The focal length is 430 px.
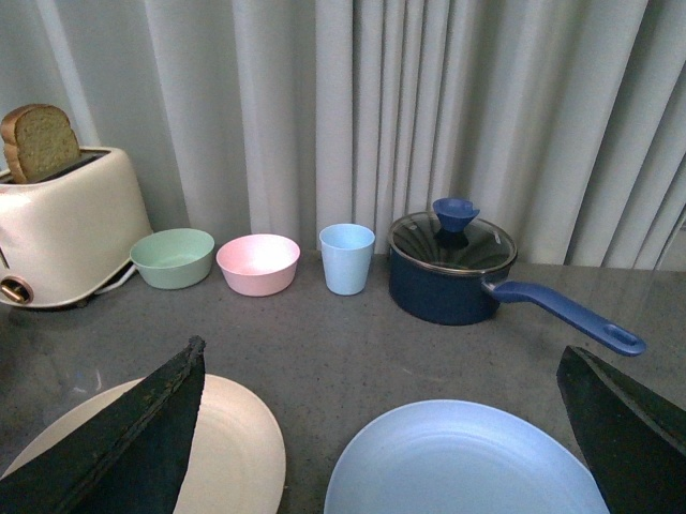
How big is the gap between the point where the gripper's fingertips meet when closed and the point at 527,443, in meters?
0.341

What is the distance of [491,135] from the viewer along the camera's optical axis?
600 mm

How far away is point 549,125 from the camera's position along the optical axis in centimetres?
59.6

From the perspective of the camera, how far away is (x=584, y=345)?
1.691ft

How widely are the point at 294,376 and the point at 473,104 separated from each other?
1.425 ft

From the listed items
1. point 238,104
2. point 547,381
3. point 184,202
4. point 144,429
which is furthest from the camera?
point 184,202

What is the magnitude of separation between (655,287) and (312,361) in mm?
525

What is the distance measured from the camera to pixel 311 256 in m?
0.690

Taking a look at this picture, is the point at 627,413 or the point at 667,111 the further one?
the point at 667,111

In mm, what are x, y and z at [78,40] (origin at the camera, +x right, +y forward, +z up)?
(-352, 562, 296)

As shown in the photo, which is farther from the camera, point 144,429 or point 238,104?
point 238,104

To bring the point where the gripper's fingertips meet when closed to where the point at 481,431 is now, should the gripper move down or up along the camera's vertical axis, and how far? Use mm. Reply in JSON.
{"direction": "down", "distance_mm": 132}

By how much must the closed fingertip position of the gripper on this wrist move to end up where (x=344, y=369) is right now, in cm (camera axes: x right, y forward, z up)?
(-0.6, 37.4, -9.7)

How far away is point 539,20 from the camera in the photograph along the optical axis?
50.7 cm

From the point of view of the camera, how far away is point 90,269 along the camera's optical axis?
559mm

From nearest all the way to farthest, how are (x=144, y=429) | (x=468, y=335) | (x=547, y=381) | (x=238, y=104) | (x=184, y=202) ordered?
(x=144, y=429) < (x=547, y=381) < (x=468, y=335) < (x=238, y=104) < (x=184, y=202)

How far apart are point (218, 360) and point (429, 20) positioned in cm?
47.4

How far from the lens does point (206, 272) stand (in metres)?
0.626

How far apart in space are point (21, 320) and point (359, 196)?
0.477 meters

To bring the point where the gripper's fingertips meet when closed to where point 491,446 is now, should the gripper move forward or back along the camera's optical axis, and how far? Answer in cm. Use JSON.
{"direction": "forward", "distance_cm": 28.1}

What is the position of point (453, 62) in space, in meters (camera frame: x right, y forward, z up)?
(0.140, 0.536, 0.252)

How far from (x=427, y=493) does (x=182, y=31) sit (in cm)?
60.3

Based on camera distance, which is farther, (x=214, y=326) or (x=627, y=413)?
(x=214, y=326)

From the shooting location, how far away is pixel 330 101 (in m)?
0.562

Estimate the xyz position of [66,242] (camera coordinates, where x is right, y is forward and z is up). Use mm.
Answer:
(-339, 519, 24)

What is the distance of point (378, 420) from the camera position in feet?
1.230

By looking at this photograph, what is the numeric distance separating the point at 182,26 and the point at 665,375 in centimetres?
72.3
